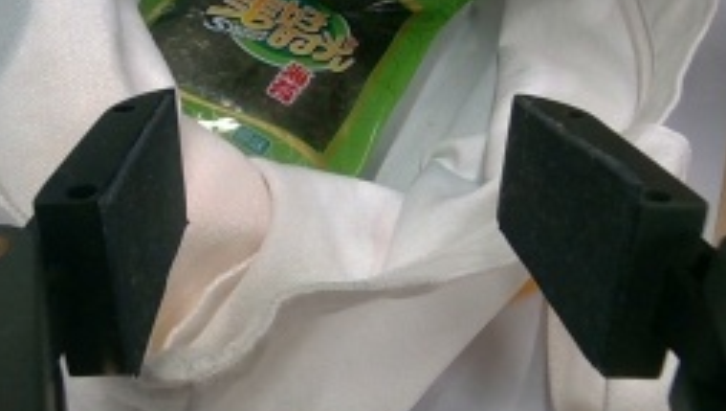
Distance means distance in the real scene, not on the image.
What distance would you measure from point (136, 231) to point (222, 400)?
0.224 ft

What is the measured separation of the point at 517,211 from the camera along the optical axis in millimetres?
114

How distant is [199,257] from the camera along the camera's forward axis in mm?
160

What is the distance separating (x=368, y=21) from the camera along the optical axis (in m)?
0.243

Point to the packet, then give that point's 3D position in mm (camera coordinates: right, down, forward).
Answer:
(268, 56), at (-35, -55, 225)

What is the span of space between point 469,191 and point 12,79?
0.123 m

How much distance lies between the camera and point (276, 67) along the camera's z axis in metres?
0.223

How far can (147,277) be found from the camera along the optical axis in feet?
0.295

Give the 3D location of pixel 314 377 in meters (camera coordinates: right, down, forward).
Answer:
(-0.012, 0.041, 0.153)

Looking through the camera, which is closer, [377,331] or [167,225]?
[167,225]

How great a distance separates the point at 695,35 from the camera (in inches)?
7.88

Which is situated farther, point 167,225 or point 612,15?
point 612,15

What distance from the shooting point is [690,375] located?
0.258ft

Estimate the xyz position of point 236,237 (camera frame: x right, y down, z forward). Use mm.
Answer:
(-34, 8, 163)

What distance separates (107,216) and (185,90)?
5.65 inches

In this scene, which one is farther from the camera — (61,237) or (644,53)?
(644,53)

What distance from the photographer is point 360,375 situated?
0.520 feet

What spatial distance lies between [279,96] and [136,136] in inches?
5.21
